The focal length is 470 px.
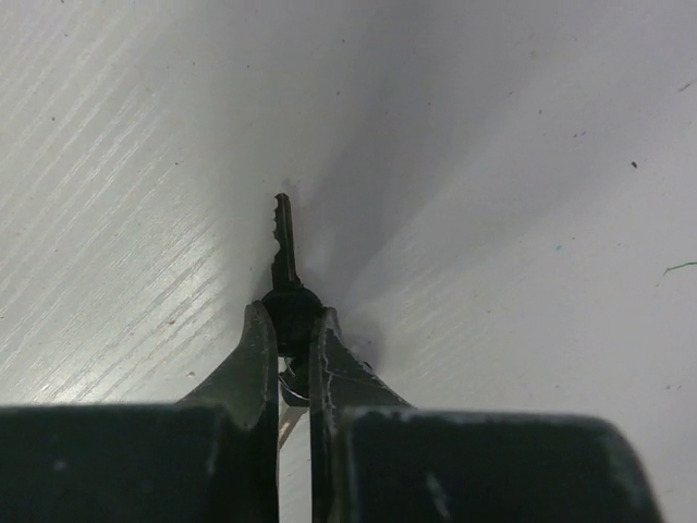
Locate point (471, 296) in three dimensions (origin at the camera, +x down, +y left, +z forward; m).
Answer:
(0.012, -0.040, 0.159)

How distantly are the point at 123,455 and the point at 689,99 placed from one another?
169 mm

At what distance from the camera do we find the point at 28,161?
12.3 cm

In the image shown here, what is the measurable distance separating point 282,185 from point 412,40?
52mm

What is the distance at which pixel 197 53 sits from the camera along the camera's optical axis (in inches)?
4.69

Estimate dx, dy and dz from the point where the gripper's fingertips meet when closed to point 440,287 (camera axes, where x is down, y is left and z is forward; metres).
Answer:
(-0.009, -0.046, 0.007)

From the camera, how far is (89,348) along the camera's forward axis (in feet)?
0.484

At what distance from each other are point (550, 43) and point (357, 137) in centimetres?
5.7

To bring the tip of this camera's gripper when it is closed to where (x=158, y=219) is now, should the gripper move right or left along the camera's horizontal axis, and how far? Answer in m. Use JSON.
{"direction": "left", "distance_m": 0.040}

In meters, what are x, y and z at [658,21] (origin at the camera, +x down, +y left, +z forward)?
(-0.064, -0.082, 0.133)

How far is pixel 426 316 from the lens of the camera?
0.159 meters

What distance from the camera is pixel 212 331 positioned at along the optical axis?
15.1cm

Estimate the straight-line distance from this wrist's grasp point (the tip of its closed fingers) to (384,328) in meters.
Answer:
0.031

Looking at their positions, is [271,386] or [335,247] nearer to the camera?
[271,386]

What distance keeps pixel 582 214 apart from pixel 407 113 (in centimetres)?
6.4

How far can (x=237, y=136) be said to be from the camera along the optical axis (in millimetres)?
129

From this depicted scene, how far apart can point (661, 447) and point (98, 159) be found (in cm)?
23.1

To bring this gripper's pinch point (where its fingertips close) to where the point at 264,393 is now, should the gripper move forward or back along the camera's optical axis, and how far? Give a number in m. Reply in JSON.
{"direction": "back", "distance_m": 0.068}

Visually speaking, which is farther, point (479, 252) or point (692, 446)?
point (692, 446)

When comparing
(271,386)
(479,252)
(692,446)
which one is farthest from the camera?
(692,446)

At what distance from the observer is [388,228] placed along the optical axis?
0.146 m

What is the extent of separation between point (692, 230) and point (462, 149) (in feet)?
0.270

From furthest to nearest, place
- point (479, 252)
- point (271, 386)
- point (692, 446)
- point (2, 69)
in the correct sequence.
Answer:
1. point (692, 446)
2. point (479, 252)
3. point (2, 69)
4. point (271, 386)

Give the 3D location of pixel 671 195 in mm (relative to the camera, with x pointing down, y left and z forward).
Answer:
(-20, -99, 154)

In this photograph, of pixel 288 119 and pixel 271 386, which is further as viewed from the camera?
pixel 288 119

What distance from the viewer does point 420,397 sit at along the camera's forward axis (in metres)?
0.173

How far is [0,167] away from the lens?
122mm
